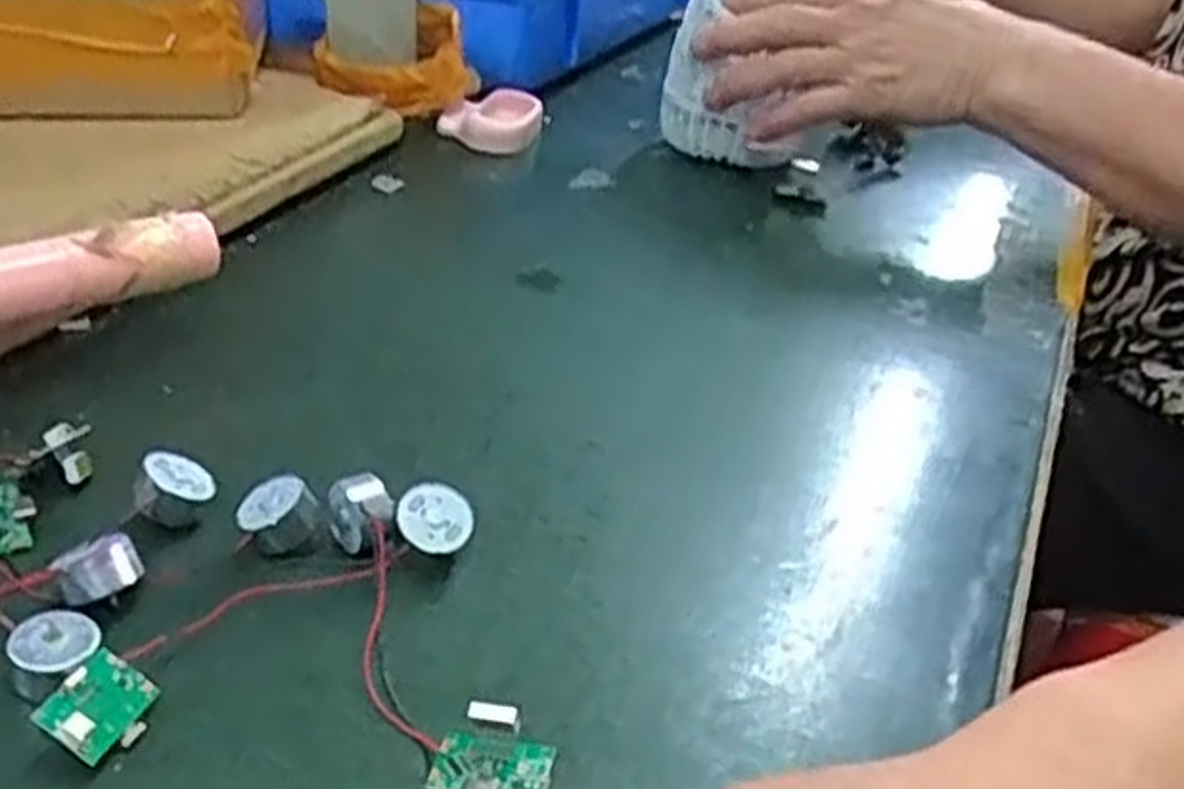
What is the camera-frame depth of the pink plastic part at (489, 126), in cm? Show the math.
Edge pixels: (436, 122), (542, 122)
True size across the view ≈ 6.4 cm
Size in pixels = 542 − 436 = 106 px
Focal length ≈ 1190 px
Distance = focal length × true size / size in pixels = 1190 × 6.4 / 106 = 71.8 cm
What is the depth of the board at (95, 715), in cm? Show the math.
Edge pixels: (63, 747), (140, 670)
True size across the view ≈ 2.8 cm
Size in pixels = √((140 − 63)² + (747 − 670)²) = 109 px
Distance = focal length × true size / size in pixels = 1190 × 2.8 / 109 = 30.6 cm
